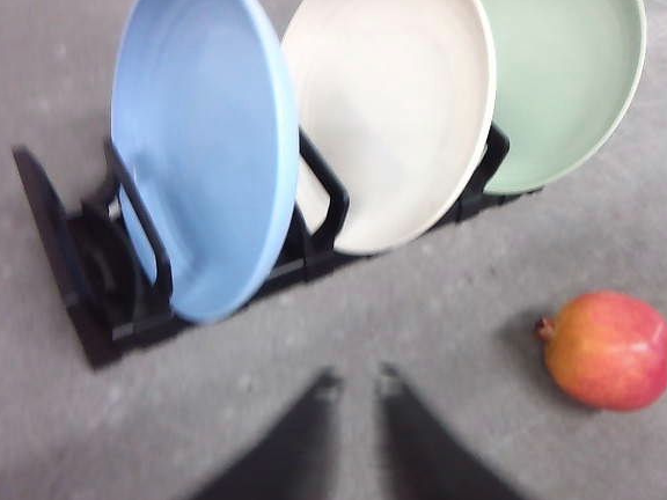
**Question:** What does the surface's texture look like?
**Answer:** It is a mottled grey, like concrete or stone.

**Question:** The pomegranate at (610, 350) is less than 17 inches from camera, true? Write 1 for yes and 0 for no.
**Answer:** 1

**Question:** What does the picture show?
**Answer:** Blue, white and green plates stand in a black rack on a grey surface, with a red and yellow pomegranate nearby and dark gripper tips at the bottom edge.

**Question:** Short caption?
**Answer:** Plates in a rack beside a fruit

